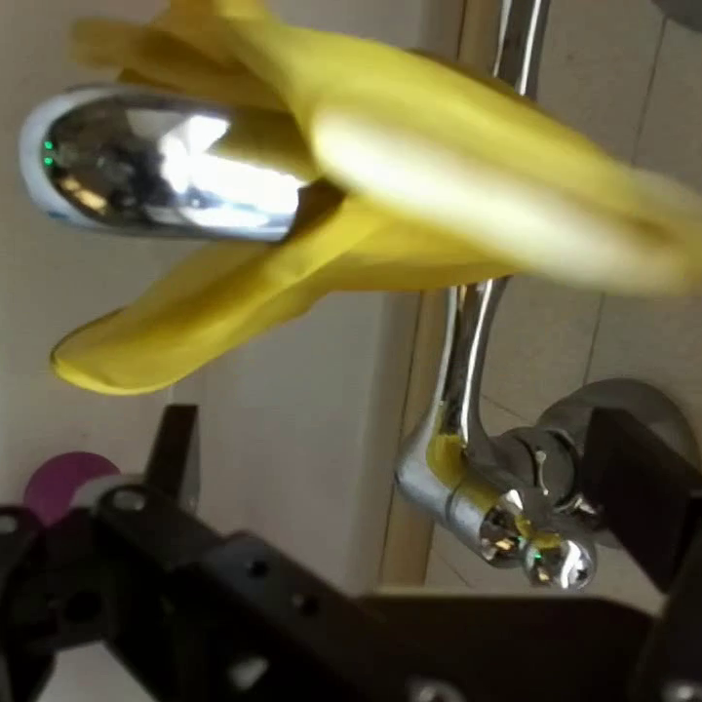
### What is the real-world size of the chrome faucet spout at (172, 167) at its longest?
0.06 m

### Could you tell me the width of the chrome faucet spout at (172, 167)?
0.03 m

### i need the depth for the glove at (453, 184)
0.13 m

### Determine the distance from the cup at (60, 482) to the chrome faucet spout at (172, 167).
0.41 m

